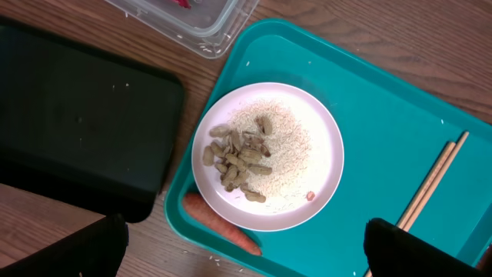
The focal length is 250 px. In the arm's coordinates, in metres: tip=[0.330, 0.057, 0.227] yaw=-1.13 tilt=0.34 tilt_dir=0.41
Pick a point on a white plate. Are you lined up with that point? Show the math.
White plate: pixel (244, 212)
Spot straight below the gripper: (243, 147)
Gap right in the picture ≈ 0.002 m
Gap up in the picture ≈ -0.090 m
Picture right, in the arm's axes = (cos(yaw), sin(yaw)) = (cos(-1.13), sin(-1.13)) = (0.427, -0.904)
Picture up, in the arm's axes = (-sin(yaw), cos(yaw)) = (0.904, 0.427)
Move = gap right * picture right + gap up * picture up = 0.002 * (0.427, -0.904) + (-0.090) * (0.904, 0.427) = (-0.081, -0.040) m
Goal = tip + move = (0.330, 0.057) + (-0.081, -0.040) = (0.249, 0.017) m
Distance to move = sqrt((-0.081)^2 + (-0.040)^2) = 0.090 m
Lined up (within 0.02 m)? 0.090 >= 0.02, so no
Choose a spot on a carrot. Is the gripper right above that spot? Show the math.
Carrot: pixel (195, 206)
Spot straight below the gripper: (243, 147)
Gap right in the picture ≈ -0.060 m
Gap up in the picture ≈ -0.076 m
Picture right, in the arm's axes = (cos(yaw), sin(yaw)) = (cos(-1.13), sin(-1.13)) = (0.427, -0.904)
Picture up, in the arm's axes = (-sin(yaw), cos(yaw)) = (0.904, 0.427)
Move = gap right * picture right + gap up * picture up = -0.060 * (0.427, -0.904) + (-0.076) * (0.904, 0.427) = (-0.094, 0.022) m
Goal = tip + move = (0.330, 0.057) + (-0.094, 0.022) = (0.236, 0.079) m
Distance to move = sqrt((-0.094)^2 + 0.022^2) = 0.097 m
Lined up (within 0.02 m)? 0.097 >= 0.02, so no
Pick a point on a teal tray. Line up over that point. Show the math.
Teal tray: pixel (398, 124)
Spot straight below the gripper: (243, 147)
Gap right in the picture ≈ 0.198 m
Gap up in the picture ≈ 0.028 m
Picture right, in the arm's axes = (cos(yaw), sin(yaw)) = (cos(-1.13), sin(-1.13)) = (0.427, -0.904)
Picture up, in the arm's axes = (-sin(yaw), cos(yaw)) = (0.904, 0.427)
Move = gap right * picture right + gap up * picture up = 0.198 * (0.427, -0.904) + 0.028 * (0.904, 0.427) = (0.110, -0.167) m
Goal = tip + move = (0.330, 0.057) + (0.110, -0.167) = (0.440, -0.110) m
Distance to move = sqrt(0.110^2 + (-0.167)^2) = 0.200 m
Lined up before the move (within 0.02 m)? 0.200 >= 0.02, so no
